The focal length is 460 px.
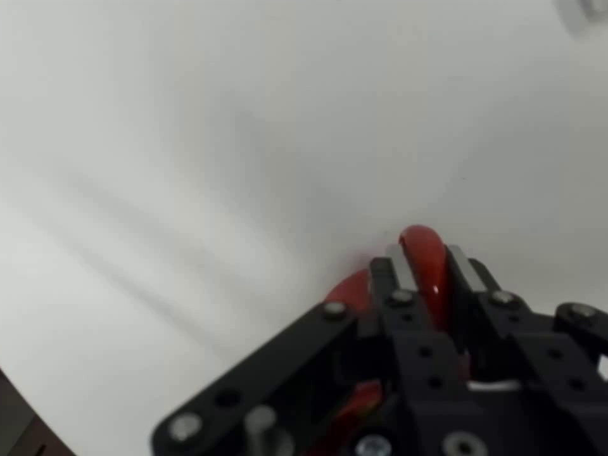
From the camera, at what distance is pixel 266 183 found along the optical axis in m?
0.217

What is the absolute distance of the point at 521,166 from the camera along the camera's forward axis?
0.207 meters

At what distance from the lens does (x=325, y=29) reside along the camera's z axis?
188 mm

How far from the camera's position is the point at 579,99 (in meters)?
0.193

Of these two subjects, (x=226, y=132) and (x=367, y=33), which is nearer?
(x=367, y=33)

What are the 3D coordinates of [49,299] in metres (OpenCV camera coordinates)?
(-0.130, 0.037, 0.250)

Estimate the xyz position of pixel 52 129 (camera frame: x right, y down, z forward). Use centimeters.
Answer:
(-10.9, -4.3, 21.2)

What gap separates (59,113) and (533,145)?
0.209m

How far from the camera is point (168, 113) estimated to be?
0.206 m

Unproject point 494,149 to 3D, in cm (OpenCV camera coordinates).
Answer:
(8.6, -3.5, 20.4)

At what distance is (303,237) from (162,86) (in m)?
0.092

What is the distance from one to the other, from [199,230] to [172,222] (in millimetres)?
13

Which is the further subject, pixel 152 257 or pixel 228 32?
pixel 152 257

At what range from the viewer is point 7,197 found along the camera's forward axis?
0.227 meters

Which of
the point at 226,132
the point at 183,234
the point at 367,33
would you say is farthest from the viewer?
the point at 183,234

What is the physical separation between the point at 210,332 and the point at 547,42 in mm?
212

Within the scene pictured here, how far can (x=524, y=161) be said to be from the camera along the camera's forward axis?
0.206 meters

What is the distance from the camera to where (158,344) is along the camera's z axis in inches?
10.24

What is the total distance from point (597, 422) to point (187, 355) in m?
0.223

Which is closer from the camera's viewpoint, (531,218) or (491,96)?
(491,96)

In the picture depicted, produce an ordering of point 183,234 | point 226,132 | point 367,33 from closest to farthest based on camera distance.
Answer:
point 367,33
point 226,132
point 183,234

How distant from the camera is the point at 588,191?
21.0cm

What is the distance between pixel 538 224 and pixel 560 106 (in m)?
0.057
